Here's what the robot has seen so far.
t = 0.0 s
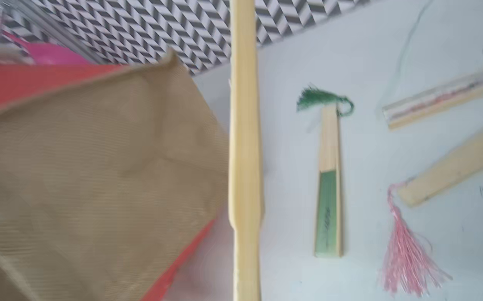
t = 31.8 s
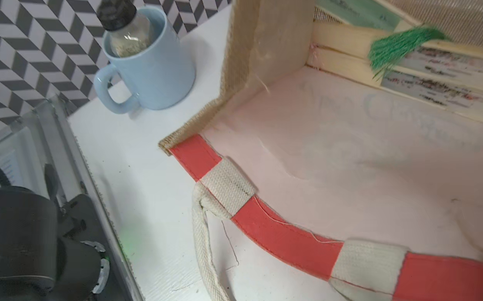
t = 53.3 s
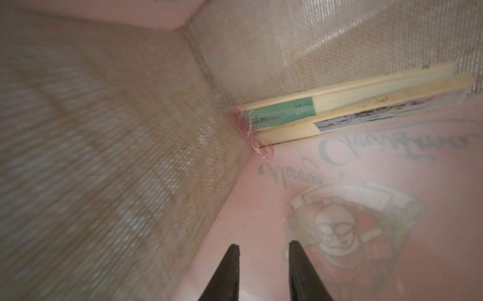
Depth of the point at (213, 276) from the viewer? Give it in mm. Somewhere near 69 millimetres.
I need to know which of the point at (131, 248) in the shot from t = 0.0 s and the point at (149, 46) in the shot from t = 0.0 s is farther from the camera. My answer is the point at (149, 46) in the shot from t = 0.0 s.
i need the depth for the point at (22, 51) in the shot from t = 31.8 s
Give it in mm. 377 millimetres from the camera.
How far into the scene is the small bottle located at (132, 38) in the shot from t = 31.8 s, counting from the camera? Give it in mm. 326 millimetres.
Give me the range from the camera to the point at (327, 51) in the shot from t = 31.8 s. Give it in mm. The depth is 330 millimetres.
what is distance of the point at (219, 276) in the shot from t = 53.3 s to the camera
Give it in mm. Approximately 68 millimetres.
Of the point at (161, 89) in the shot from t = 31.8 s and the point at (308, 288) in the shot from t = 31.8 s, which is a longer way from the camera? The point at (161, 89) in the shot from t = 31.8 s is more distant.
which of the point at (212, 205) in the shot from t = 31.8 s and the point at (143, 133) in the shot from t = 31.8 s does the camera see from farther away It would be the point at (143, 133) in the shot from t = 31.8 s.
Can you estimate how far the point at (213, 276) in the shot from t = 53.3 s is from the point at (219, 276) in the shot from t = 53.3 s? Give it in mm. ~3 millimetres
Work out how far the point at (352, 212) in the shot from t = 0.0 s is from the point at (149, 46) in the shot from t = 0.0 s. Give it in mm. The distance is about 584 millimetres.
